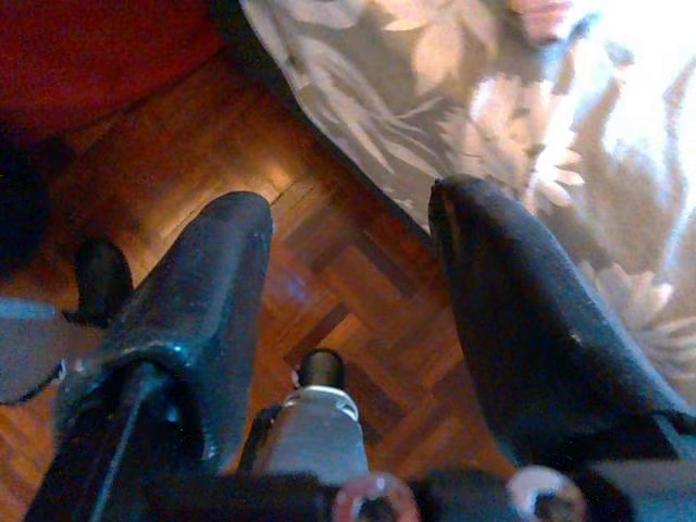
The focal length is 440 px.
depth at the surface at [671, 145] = 248mm
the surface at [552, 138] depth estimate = 261mm
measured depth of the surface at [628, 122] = 249mm
